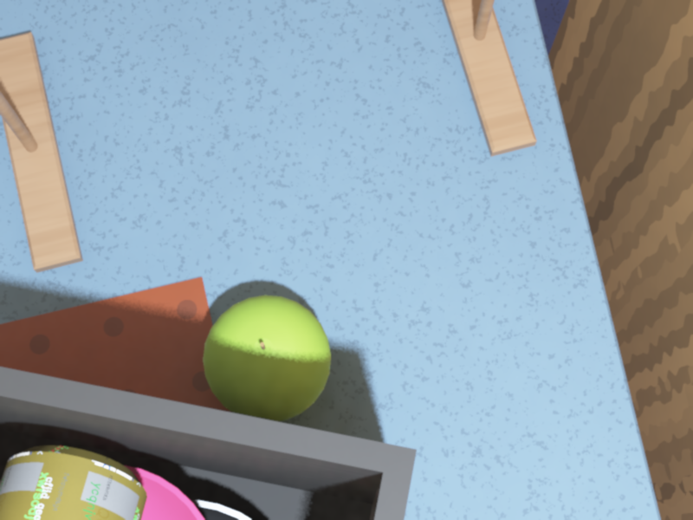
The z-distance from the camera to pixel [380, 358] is 75.3 centimeters.
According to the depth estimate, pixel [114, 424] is 54.8 centimeters from the camera.
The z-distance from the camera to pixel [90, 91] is 79.9 centimeters.
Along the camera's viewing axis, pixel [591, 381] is 74.9 centimeters out.
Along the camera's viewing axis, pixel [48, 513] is 56.1 centimeters out.
